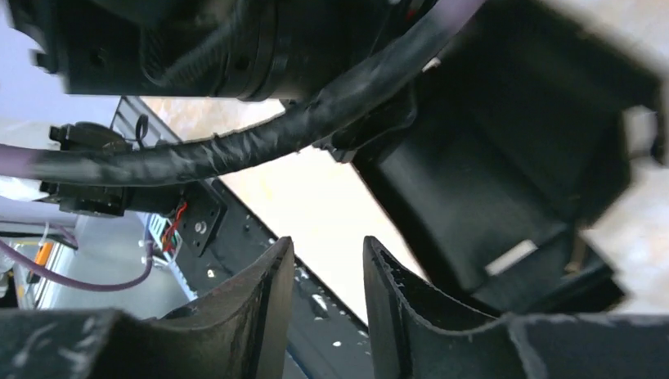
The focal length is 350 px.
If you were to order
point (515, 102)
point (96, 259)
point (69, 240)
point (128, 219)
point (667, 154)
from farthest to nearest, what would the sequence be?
point (69, 240), point (96, 259), point (128, 219), point (515, 102), point (667, 154)

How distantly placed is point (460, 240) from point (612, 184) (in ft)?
0.282

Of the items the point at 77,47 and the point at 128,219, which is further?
the point at 128,219

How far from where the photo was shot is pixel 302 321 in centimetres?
29.7

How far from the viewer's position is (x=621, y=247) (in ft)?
0.579

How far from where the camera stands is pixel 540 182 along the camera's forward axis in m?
0.204

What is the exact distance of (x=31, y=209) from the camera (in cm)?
58.8

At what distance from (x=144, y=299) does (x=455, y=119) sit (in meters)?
0.443

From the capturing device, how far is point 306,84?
0.509ft

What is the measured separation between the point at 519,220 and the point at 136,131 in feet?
1.720

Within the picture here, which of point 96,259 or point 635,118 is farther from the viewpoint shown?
point 96,259

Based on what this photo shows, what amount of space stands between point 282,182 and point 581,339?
1.052 feet

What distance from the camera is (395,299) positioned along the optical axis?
8.2 cm

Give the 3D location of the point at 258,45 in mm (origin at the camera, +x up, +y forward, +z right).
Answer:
(53, 131, -28)

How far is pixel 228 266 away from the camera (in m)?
0.368

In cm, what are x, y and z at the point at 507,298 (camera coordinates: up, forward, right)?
(-6.4, 20.5, 10.2)

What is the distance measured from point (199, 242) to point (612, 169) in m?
0.375

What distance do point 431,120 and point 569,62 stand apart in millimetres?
88

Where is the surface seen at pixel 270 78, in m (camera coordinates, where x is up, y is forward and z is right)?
(0.045, 0.144, -0.026)

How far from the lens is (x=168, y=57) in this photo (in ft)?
0.386

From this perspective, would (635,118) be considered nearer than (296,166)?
Yes

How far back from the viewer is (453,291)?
0.225 m

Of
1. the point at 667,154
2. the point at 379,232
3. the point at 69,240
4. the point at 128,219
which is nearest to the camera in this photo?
the point at 667,154
